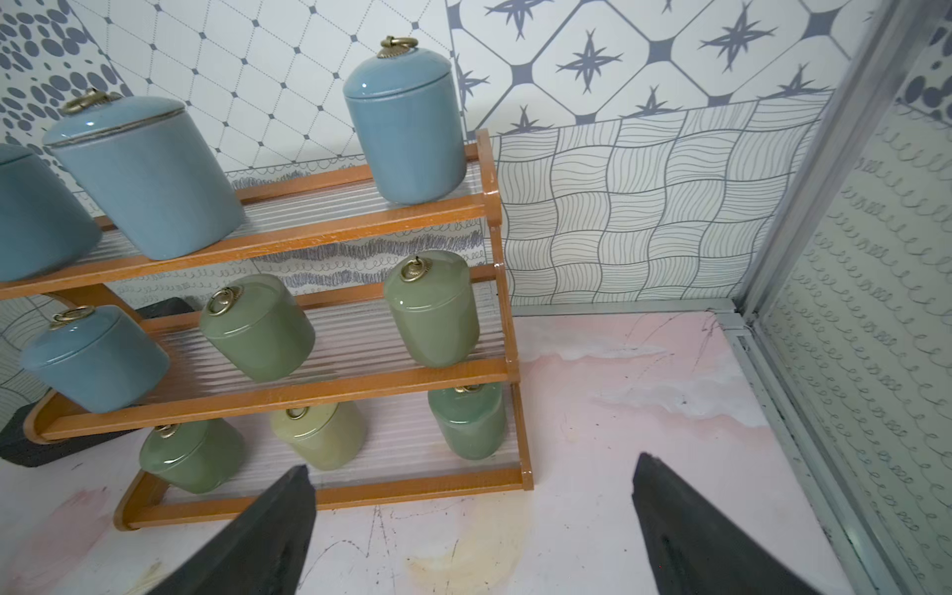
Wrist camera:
open gripper how much for the blue canister @ (398,89)?
Probably around 7.1 centimeters.
Do you think the blue canister @ (398,89) or the green canister @ (253,321) is closer to the camera?
The blue canister sits closer.
